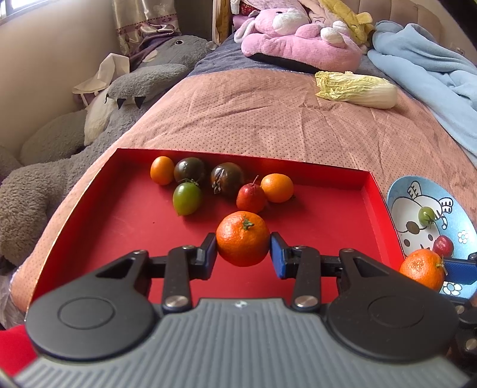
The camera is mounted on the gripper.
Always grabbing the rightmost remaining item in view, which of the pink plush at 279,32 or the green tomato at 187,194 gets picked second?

The green tomato.

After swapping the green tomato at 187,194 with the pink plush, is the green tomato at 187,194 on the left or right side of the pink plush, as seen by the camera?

Right.

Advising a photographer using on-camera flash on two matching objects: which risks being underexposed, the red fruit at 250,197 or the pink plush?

The pink plush.

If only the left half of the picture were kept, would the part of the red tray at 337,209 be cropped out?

Yes.

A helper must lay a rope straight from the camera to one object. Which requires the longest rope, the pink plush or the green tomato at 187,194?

The pink plush.

